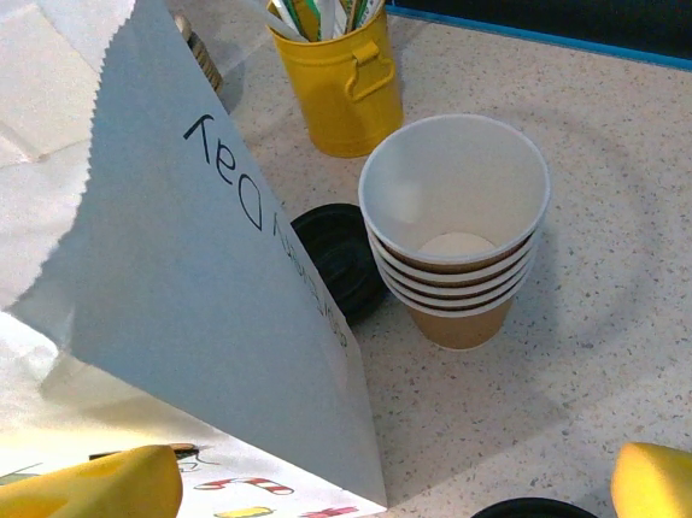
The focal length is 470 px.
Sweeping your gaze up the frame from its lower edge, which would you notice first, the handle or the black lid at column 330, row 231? The black lid.
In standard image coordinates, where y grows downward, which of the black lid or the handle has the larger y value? The black lid.
